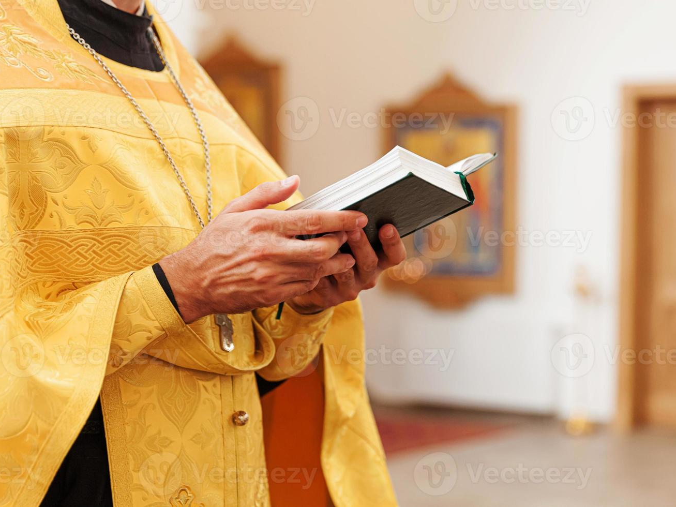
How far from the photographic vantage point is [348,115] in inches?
269

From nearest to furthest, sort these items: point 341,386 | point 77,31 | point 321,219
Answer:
point 321,219
point 77,31
point 341,386

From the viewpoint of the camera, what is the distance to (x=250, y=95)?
7.03m

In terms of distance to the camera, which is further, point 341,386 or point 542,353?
point 542,353

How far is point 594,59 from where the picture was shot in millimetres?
6015

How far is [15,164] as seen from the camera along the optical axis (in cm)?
110

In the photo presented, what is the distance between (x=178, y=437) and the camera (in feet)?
4.06

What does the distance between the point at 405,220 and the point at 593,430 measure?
17.7 feet

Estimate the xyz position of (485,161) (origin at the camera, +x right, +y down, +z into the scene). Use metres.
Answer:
(0.25, -0.16, 1.33)

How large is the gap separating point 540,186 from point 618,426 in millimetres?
1972

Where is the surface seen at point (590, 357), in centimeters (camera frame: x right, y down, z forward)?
(201, 83, 615)

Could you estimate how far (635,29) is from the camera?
19.3 feet

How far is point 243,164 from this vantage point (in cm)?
147

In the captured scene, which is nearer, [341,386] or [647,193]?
[341,386]

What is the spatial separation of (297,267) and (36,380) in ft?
1.22

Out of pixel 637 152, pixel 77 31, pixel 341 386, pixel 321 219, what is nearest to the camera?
pixel 321 219

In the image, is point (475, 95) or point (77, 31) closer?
point (77, 31)

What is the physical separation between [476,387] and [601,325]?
1152 millimetres

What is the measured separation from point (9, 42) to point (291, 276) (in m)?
0.57

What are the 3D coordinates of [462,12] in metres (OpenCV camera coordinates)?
(1.03, -2.00, 6.40)

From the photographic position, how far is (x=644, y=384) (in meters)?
6.16

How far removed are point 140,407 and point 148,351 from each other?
94 mm

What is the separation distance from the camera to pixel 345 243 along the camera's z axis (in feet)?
3.94
